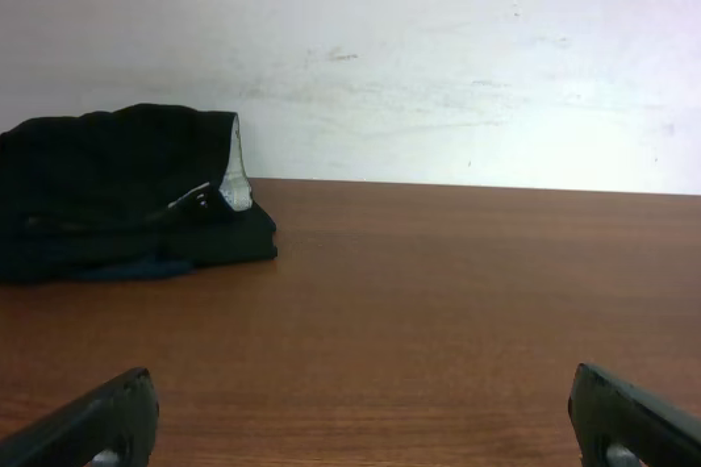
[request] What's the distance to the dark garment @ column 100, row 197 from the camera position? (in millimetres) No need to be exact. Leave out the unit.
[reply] 410
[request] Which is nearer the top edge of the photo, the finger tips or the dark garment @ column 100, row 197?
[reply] The dark garment @ column 100, row 197.
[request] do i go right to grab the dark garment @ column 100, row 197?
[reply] No.
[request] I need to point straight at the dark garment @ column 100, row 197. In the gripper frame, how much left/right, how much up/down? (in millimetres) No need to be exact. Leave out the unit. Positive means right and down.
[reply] [-258, 74]
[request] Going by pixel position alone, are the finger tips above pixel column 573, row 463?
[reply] Yes.
